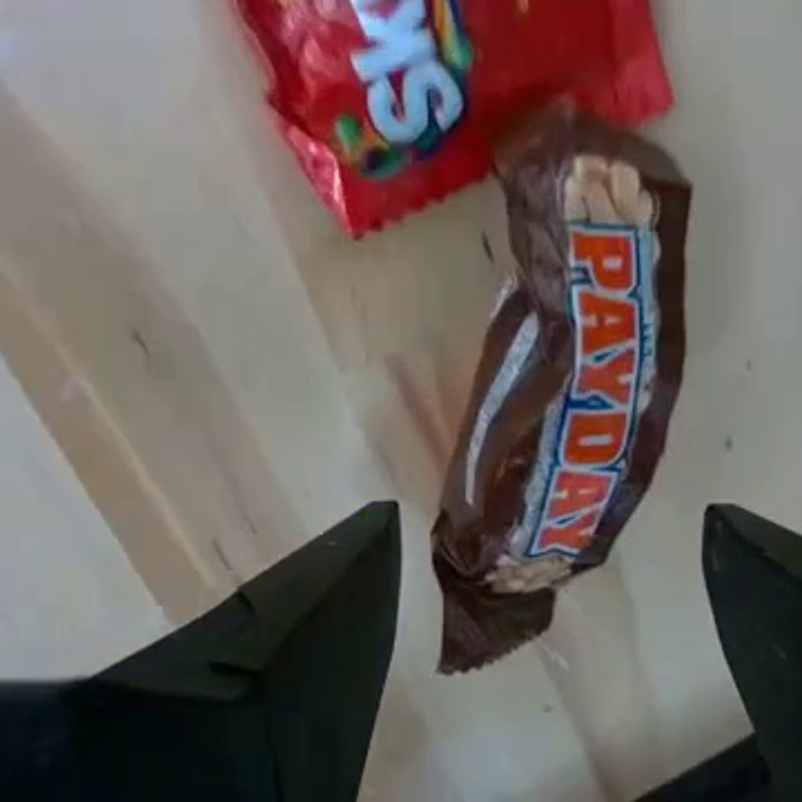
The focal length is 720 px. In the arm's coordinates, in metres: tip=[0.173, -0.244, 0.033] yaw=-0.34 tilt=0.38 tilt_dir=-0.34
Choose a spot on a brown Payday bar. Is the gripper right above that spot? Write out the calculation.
Brown Payday bar: at (560, 444)
Going straight down, the gripper lands at: (532, 510)
Gap right in the image ≈ 0.005 m
Gap up in the image ≈ 0.011 m
Image right, in the arm's axes = (cos(yaw), sin(yaw)) = (cos(-0.34), sin(-0.34)) = (0.943, -0.333)
Image up, in the arm's axes = (-sin(yaw), cos(yaw)) = (0.333, 0.943)
Move = gap right * image right + gap up * image up = 0.005 * (0.943, -0.333) + 0.011 * (0.333, 0.943) = (0.008, 0.009) m
New position = tip + move = (0.173, -0.244) + (0.008, 0.009) = (0.181, -0.235) m
Distance to move = sqrt(0.008^2 + 0.009^2) = 0.012 m
Lined up (within 0.02 m)? 0.012 < 0.02, so yes
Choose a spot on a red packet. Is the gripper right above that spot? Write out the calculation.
Red packet: at (406, 76)
Going straight down, the gripper lands at: (532, 510)
Gap right in the image ≈ -0.014 m
Gap up in the image ≈ 0.065 m
Image right, in the arm's axes = (cos(yaw), sin(yaw)) = (cos(-0.34), sin(-0.34)) = (0.943, -0.333)
Image up, in the arm's axes = (-sin(yaw), cos(yaw)) = (0.333, 0.943)
Move = gap right * image right + gap up * image up = -0.014 * (0.943, -0.333) + 0.065 * (0.333, 0.943) = (0.008, 0.066) m
New position = tip + move = (0.173, -0.244) + (0.008, 0.066) = (0.181, -0.178) m
Distance to move = sqrt(0.008^2 + 0.066^2) = 0.066 m
Lined up (within 0.02 m)? 0.066 >= 0.02, so no
